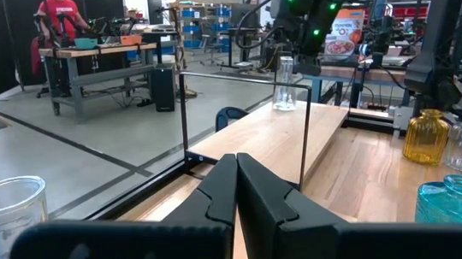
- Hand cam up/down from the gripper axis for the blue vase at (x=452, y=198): down
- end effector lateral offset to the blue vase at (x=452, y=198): right: 23.7 cm
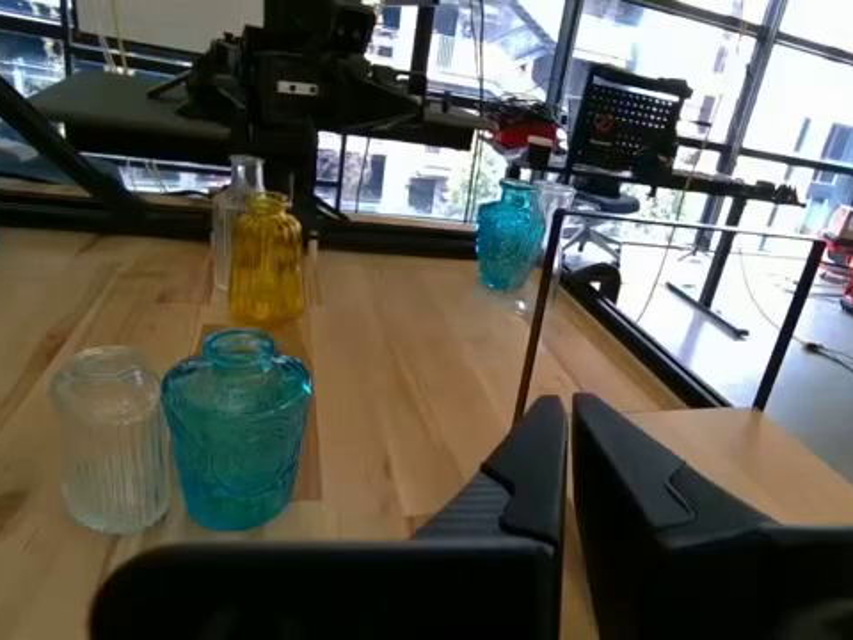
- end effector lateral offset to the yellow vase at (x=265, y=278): left: 22.4 cm
